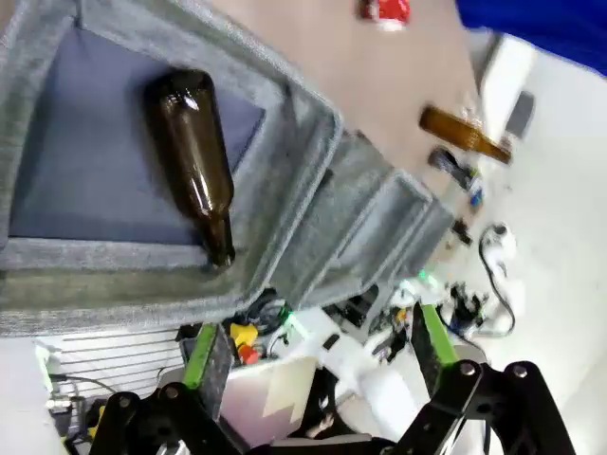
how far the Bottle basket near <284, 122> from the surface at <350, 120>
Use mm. 151 millimetres
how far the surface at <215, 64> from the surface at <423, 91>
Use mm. 452 millimetres
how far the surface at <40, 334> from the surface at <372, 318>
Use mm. 1908 millimetres
